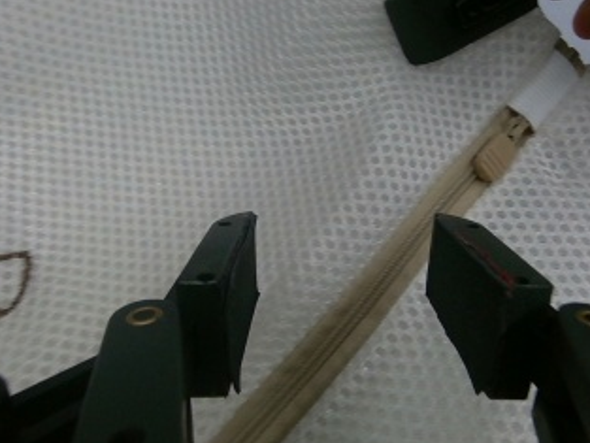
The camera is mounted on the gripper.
From the lens, pixel (545, 244) is about 0.121 m away.
The distance between the lens and the beige zipper at pixel (355, 317) is 0.125 m.
The camera sees the slider at pixel (492, 161) at a depth of 0.134 m.
From the lens, pixel (344, 240) is about 0.137 m away.
As far as I can tell, pixel (374, 59) is 0.155 m from the camera.
The vector from the beige zipper at pixel (355, 317) to pixel (545, 244) has a length of 0.062 m.
The distance between the lens and pixel (83, 227) is 0.141 m.
Pixel (330, 349) lies at roughly 0.126 m from the camera.
